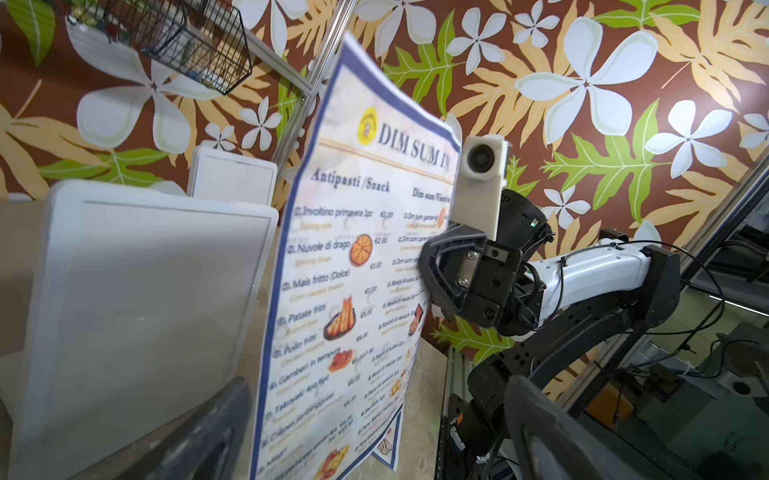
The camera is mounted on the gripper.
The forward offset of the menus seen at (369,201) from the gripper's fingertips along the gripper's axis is 4.8 cm.
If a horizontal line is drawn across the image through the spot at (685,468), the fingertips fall above it.
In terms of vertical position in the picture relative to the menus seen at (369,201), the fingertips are further down.
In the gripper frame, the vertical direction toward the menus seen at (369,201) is up.
